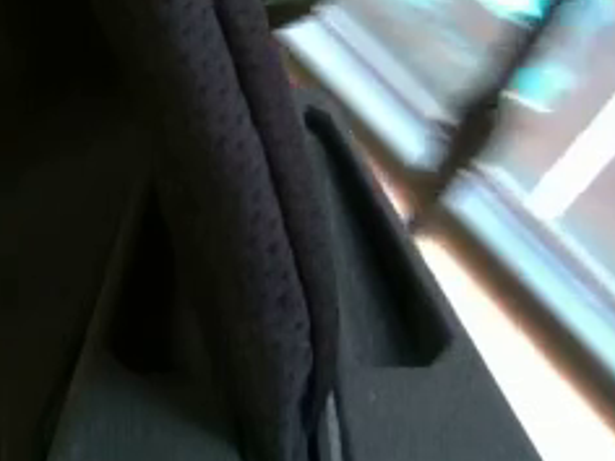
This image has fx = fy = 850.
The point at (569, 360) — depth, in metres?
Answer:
About 1.43 m
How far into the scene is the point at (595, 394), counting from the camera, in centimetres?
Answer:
About 143 cm
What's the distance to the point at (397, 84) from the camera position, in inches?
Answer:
About 60 in
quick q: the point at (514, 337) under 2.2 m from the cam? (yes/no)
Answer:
Yes
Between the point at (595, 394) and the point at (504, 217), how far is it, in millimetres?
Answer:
About 307 mm
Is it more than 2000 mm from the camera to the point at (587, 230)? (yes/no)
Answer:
No
